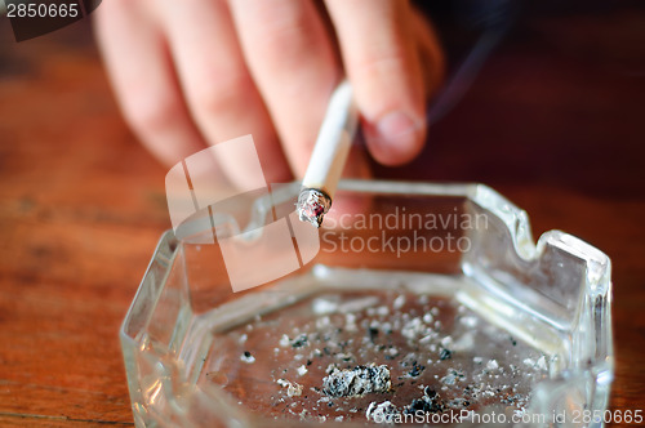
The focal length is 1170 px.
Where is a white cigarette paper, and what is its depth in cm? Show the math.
Position in the image: (328, 155)
Opposite edges: (310, 222), (348, 83)
Apparent size = √((348 − 310)² + (222 − 83)²) = 144 px
Physical size ≈ 3.3 cm
Depth = focal length × physical size / apparent size = 1170 × 3.3 / 144 = 26.8 cm
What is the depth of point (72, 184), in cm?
34.5
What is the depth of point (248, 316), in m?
0.287
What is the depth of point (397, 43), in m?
0.300
